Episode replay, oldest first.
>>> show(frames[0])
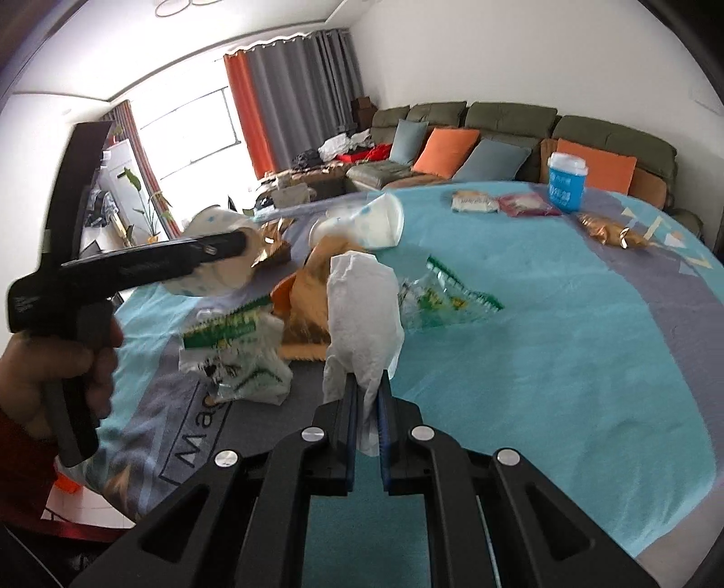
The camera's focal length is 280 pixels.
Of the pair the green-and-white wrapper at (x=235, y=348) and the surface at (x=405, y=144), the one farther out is the surface at (x=405, y=144).
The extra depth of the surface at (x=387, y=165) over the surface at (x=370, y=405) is 186 centimetres.
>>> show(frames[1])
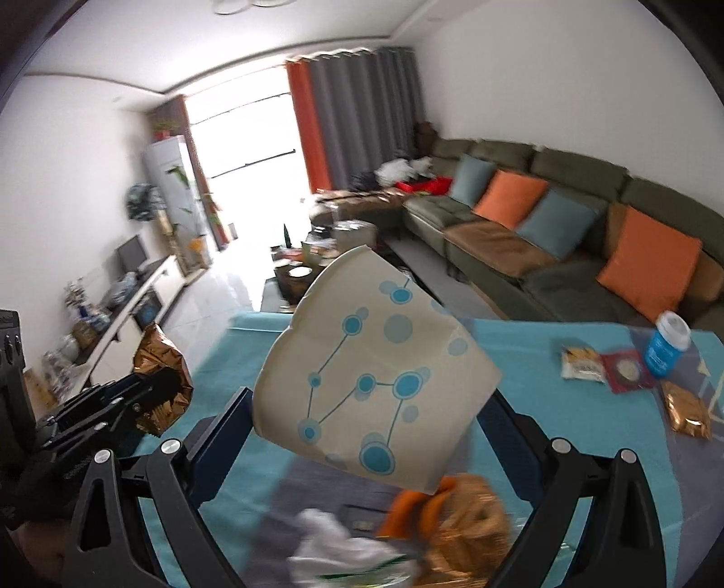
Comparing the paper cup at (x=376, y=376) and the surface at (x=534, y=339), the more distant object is the surface at (x=534, y=339).
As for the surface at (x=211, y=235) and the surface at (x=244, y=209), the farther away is the surface at (x=244, y=209).
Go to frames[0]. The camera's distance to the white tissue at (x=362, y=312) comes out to 11 centimetres.
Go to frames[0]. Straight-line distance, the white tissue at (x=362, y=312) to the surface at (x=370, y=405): 4 centimetres.
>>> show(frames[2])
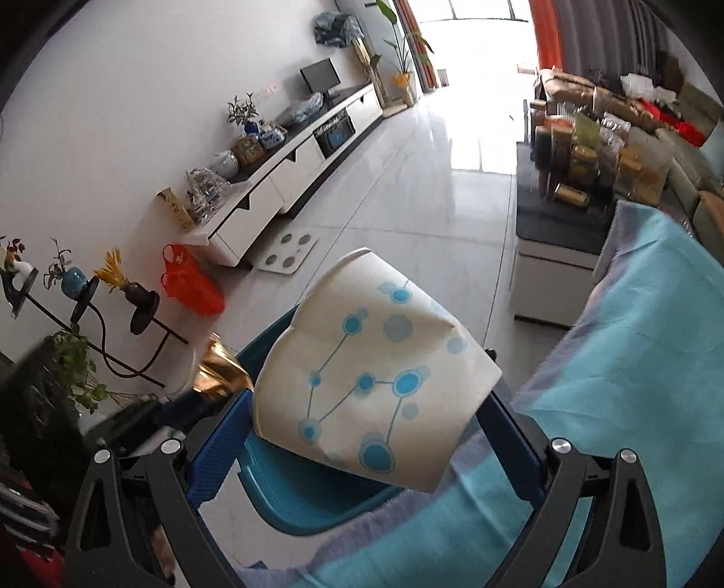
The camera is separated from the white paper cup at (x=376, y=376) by 9 centimetres.
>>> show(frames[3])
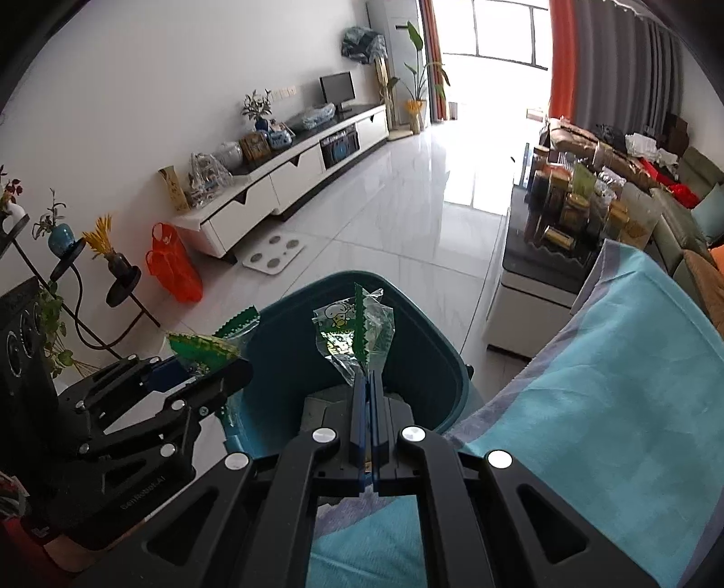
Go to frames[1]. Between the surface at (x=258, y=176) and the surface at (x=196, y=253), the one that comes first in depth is the surface at (x=196, y=253).
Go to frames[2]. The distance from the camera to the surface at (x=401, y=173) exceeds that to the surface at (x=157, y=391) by 35 centimetres.
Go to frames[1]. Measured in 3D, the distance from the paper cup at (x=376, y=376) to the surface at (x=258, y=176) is 425 centimetres.
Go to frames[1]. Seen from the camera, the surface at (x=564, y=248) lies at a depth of 111 centimetres.
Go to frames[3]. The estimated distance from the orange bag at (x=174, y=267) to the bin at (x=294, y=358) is 121 centimetres.
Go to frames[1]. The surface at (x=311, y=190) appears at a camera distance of 336 centimetres.
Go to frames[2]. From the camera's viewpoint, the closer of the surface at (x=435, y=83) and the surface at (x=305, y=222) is the surface at (x=305, y=222).
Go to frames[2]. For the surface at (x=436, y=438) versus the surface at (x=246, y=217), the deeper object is the surface at (x=246, y=217).
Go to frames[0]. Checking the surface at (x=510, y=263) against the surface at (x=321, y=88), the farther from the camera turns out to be the surface at (x=321, y=88).
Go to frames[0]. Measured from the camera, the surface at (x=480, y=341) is 16 centimetres away.
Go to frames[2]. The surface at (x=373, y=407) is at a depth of 8 centimetres.
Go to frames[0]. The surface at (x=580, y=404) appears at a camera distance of 11 centimetres.
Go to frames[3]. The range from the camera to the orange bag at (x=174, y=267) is 112 centimetres.
